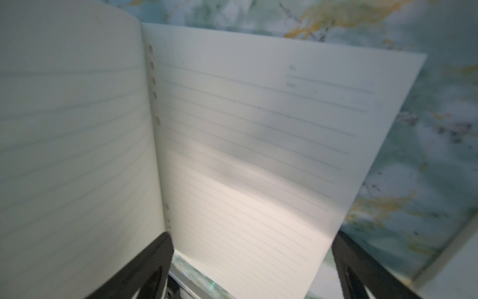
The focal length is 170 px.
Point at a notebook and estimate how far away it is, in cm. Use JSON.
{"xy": [211, 136], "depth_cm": 11.1}
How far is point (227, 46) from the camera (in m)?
0.09
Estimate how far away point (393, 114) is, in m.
0.07
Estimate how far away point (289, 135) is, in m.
0.09
